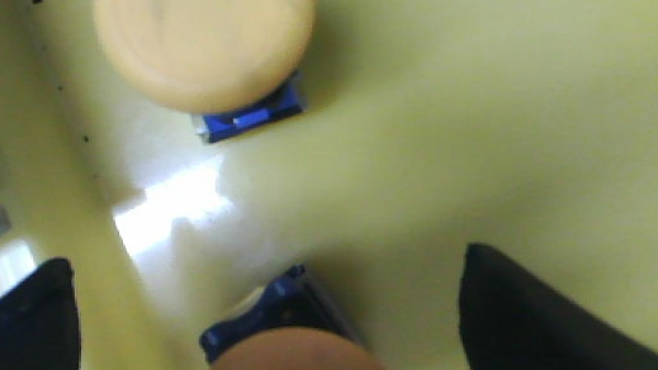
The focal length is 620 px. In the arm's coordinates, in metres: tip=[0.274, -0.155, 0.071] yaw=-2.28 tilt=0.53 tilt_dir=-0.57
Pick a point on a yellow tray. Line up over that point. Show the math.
Yellow tray: pixel (488, 67)
Going straight down, the gripper lands at: (285, 285)
Error right in the image ≈ 0.059 m
Error up in the image ≈ 0.057 m
Image right, in the arm's axes = (cos(yaw), sin(yaw)) = (cos(-2.28), sin(-2.28)) = (-0.651, -0.759)
Image up, in the arm's axes = (-sin(yaw), cos(yaw)) = (0.759, -0.651)
Move = error right × image right + error up × image up = 0.059 × (-0.651, -0.759) + 0.057 × (0.759, -0.651) = (0.005, -0.082) m
Goal = tip + move = (0.274, -0.155) + (0.005, -0.082) = (0.279, -0.237) m
Length of the move = √(0.005² + (-0.082)²) = 0.082 m
Lined up before the move (within 0.02 m)? 0.082 ≥ 0.02, so no
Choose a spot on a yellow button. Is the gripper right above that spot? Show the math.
Yellow button: pixel (204, 8)
Going straight down, the gripper lands at: (285, 285)
Error right in the image ≈ -0.008 m
Error up in the image ≈ 0.049 m
Image right, in the arm's axes = (cos(yaw), sin(yaw)) = (cos(-2.28), sin(-2.28)) = (-0.651, -0.759)
Image up, in the arm's axes = (-sin(yaw), cos(yaw)) = (0.759, -0.651)
Move = error right × image right + error up × image up = -0.008 × (-0.651, -0.759) + 0.049 × (0.759, -0.651) = (0.042, -0.026) m
Goal = tip + move = (0.274, -0.155) + (0.042, -0.026) = (0.316, -0.181) m
Length of the move = √(0.042² + (-0.026)²) = 0.049 m
Lined up (within 0.02 m)? 0.049 ≥ 0.02, so no
